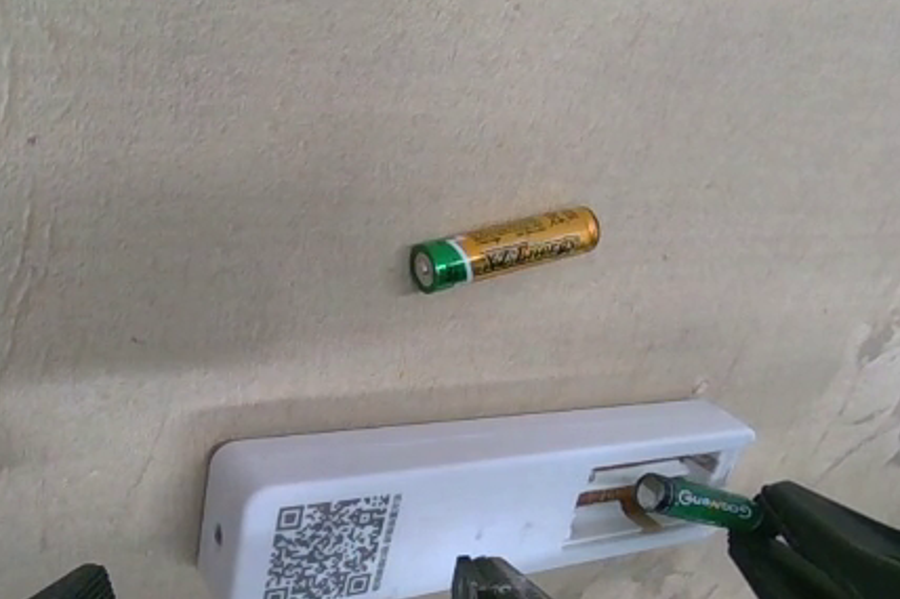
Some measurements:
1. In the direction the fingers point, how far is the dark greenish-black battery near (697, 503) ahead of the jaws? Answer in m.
0.055 meters.
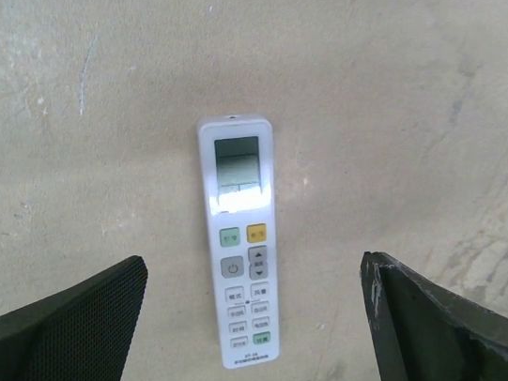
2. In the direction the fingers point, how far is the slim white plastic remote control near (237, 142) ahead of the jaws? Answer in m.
0.067 meters.
